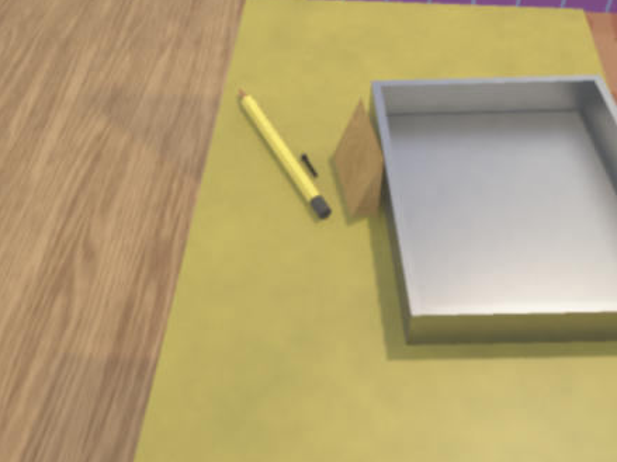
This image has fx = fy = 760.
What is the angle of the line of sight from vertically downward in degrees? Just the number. 41
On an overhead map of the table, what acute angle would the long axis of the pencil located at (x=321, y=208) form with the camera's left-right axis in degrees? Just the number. 64
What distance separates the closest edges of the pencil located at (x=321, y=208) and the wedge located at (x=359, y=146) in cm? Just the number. 1.3
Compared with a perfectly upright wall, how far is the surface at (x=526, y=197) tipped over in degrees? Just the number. 90
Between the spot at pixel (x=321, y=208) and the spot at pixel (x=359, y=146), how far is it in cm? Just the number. 4.8
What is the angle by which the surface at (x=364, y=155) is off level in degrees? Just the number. 71
